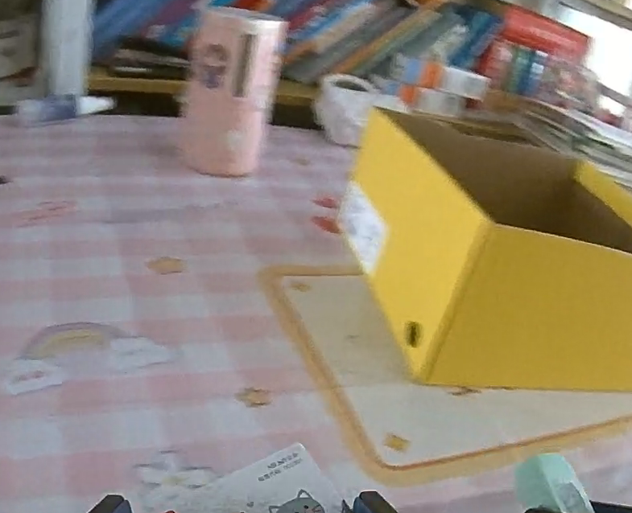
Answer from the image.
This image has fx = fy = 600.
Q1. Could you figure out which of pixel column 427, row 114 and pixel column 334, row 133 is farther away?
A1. pixel column 427, row 114

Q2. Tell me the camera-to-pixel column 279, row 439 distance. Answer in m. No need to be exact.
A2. 0.30

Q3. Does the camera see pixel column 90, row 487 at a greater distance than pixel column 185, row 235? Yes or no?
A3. no

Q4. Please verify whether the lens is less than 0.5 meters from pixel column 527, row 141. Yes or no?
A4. no

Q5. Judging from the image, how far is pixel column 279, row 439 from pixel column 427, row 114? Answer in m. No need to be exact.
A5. 0.70

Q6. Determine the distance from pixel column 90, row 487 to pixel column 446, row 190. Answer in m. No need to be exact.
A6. 0.26

